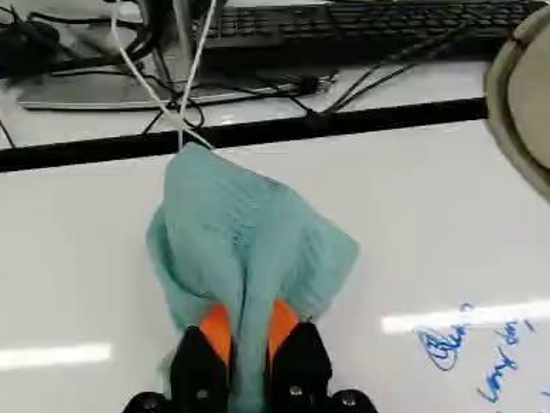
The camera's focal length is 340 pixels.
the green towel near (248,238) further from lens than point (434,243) No.
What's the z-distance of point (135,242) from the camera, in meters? I'd say 0.246 meters.
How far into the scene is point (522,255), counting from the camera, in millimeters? The depth is 249 millimeters.
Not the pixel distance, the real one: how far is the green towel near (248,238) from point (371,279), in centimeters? Approximately 11.0 centimeters.
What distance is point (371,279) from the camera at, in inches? That's 9.1 inches.
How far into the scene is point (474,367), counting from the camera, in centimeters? 19.4 centimeters.
